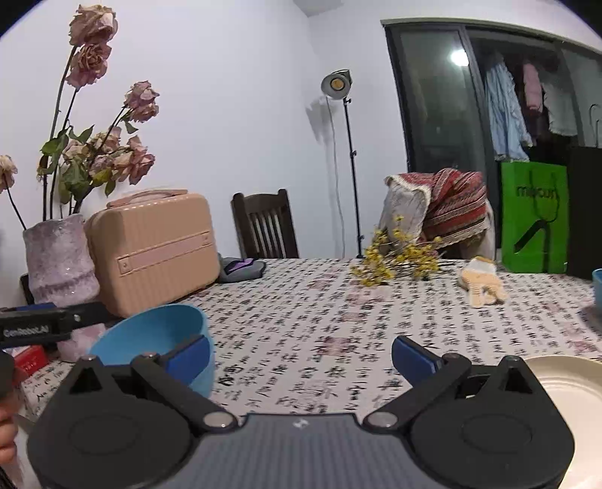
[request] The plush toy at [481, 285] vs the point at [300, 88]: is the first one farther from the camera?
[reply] No.
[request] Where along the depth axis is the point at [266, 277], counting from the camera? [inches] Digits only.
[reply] 29.8
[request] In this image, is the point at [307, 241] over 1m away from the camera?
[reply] Yes.
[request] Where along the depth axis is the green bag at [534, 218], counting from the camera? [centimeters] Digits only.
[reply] 50.0
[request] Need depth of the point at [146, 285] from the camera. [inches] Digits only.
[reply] 20.9
